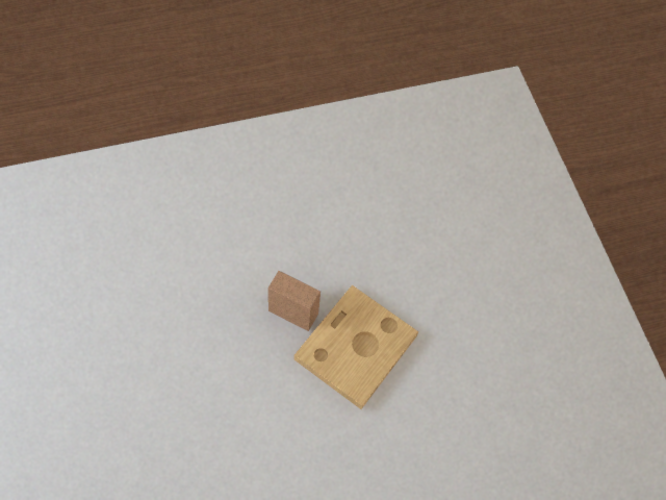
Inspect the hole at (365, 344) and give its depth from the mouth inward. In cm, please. 1.1
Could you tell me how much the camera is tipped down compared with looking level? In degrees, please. 63
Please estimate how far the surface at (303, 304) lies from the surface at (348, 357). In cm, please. 8.7
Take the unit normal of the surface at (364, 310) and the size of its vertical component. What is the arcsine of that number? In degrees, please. 90
